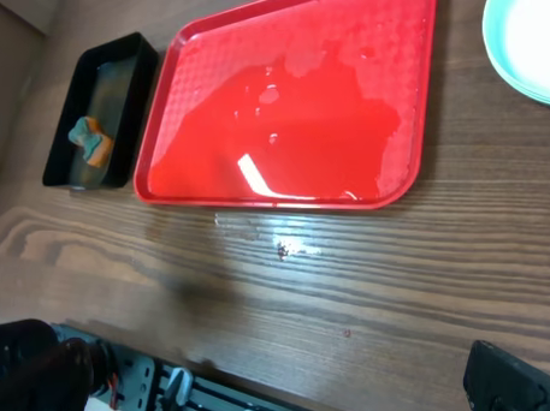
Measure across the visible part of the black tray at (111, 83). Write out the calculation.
True span ≈ 26.6 cm
Opposite edges: (83, 187), (122, 37)
Span in pixels = sqrt((122 - 83)^2 + (187 - 37)^2) = 155 px
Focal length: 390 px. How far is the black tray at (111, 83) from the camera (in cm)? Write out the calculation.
Depth = focal length * true span / span in pixels = 390 * 26.6 / 155 = 66.9 cm
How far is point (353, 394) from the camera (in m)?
0.352
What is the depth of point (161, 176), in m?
0.566
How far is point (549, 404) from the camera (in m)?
0.067
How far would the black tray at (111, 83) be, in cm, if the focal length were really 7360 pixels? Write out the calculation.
Depth = focal length * true span / span in pixels = 7360 * 26.6 / 155 = 1263.1 cm
